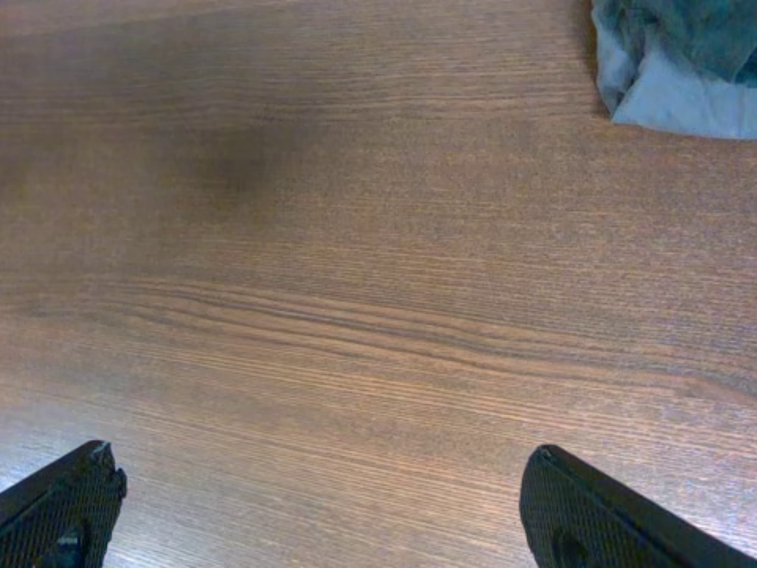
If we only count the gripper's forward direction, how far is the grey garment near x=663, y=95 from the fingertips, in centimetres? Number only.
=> 23.9
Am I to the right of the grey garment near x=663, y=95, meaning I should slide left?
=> No
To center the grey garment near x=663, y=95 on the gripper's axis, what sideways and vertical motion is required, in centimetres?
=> right by 19.5, up by 4.8
